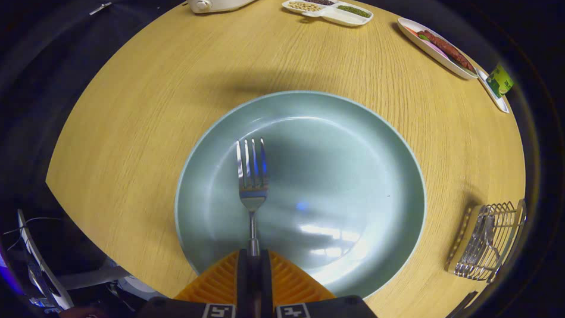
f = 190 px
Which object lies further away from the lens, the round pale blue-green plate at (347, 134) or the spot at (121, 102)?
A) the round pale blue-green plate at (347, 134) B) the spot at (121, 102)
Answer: B
